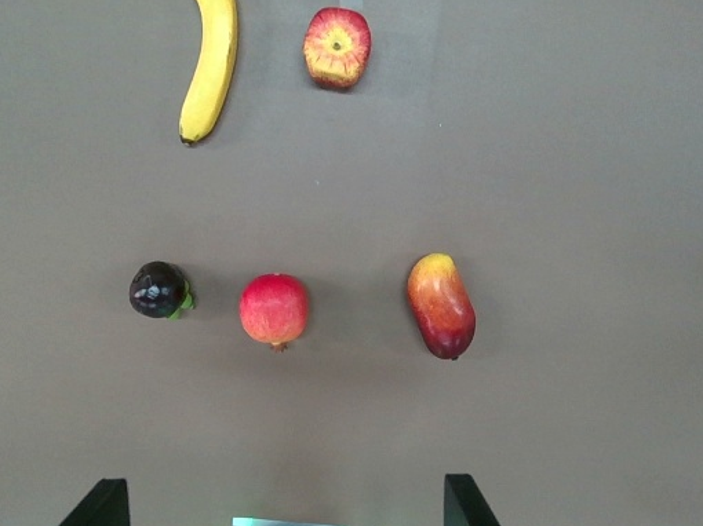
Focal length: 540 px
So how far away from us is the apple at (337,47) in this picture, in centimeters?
51.1 cm
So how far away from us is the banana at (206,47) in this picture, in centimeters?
52.9 cm
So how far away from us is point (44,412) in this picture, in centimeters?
64.6 cm
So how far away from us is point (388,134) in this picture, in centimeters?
58.5 cm
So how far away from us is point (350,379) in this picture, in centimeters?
64.8 cm
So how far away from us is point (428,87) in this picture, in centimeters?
57.6 cm
